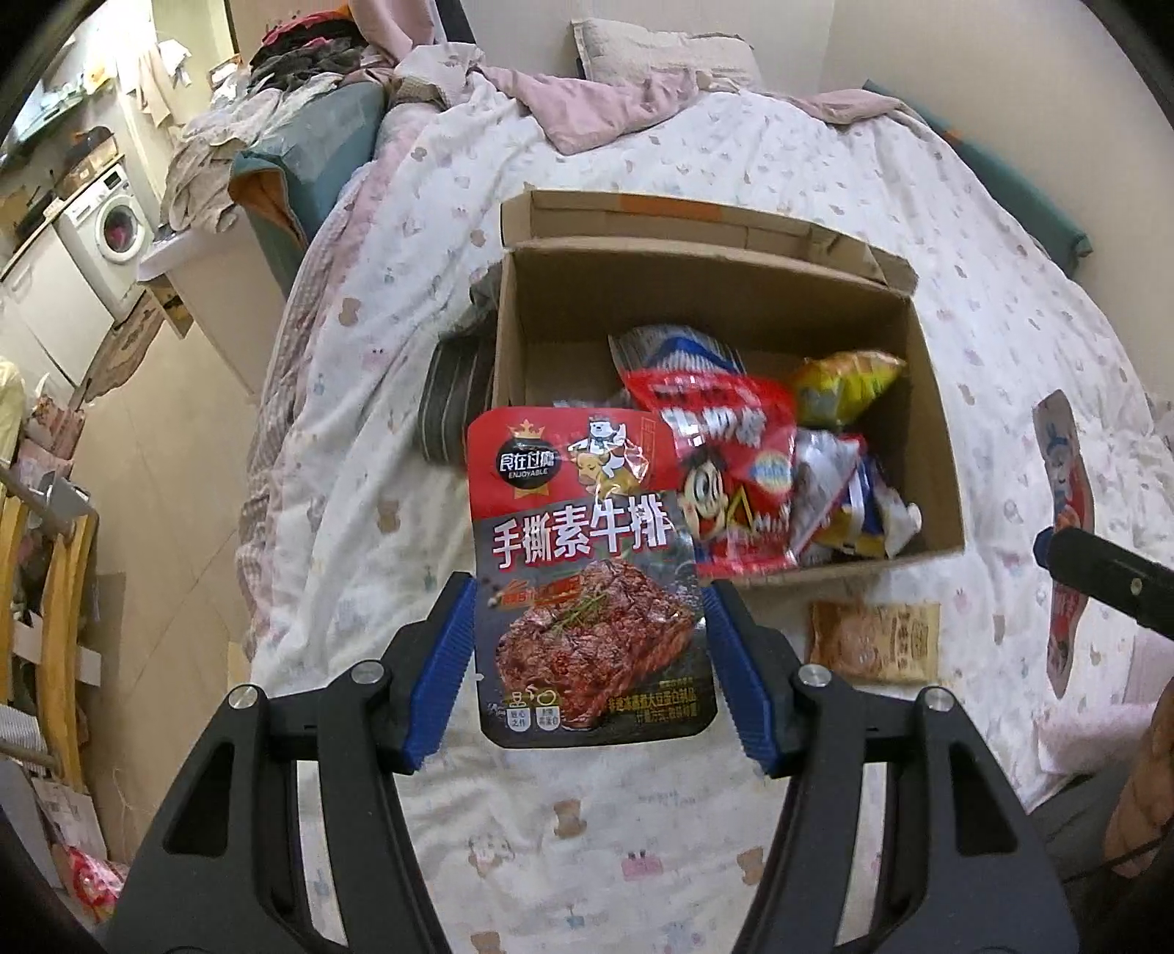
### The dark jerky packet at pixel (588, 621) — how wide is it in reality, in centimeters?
5.6 cm or so.

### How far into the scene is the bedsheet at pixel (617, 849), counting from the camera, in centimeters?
The bedsheet at pixel (617, 849) sits about 19.0 cm away.

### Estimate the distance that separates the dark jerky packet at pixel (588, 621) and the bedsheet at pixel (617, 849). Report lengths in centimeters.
~19.8 cm

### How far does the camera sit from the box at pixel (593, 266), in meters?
Roughly 0.246 m from the viewpoint.

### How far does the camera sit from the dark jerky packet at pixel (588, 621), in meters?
It's roughly 0.106 m from the lens.

